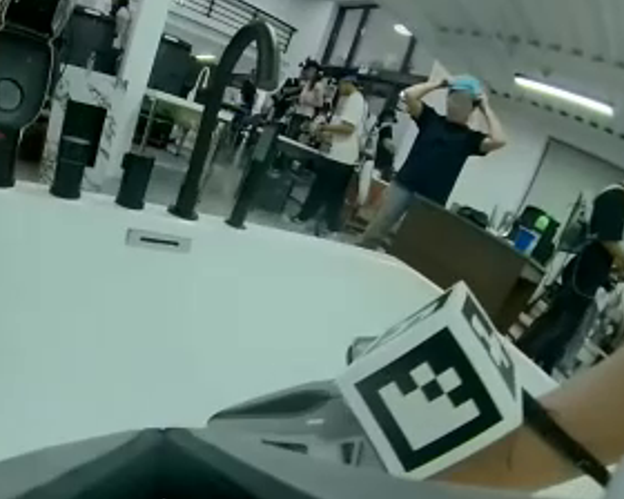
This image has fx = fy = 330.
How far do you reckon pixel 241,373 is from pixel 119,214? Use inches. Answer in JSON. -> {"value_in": 18}
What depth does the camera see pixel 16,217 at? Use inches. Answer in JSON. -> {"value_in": 13}
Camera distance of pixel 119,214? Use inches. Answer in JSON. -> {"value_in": 17}
